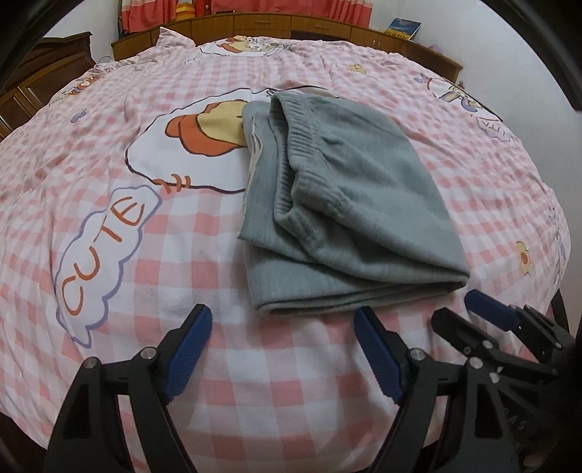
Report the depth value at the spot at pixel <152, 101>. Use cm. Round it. ~28 centimeters
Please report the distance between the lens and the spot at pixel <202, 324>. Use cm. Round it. ~10 centimeters
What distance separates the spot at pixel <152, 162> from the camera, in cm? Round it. ~18 centimeters
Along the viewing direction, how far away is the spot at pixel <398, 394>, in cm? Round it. ~6 centimeters
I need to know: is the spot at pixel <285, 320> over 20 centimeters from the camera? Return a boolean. false
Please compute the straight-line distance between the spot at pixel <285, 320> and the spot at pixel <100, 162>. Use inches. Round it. ~11 inches
